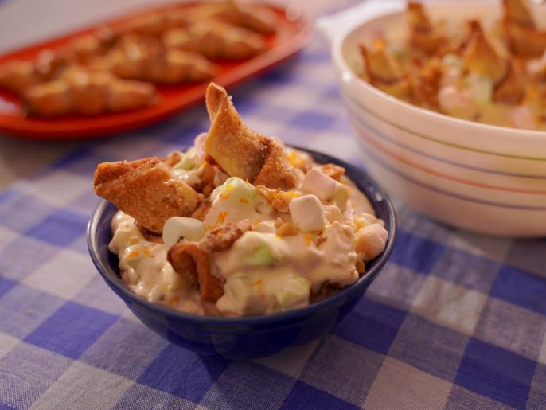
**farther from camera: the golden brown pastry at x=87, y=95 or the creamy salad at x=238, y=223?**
the golden brown pastry

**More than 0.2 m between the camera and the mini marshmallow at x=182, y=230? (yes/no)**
yes

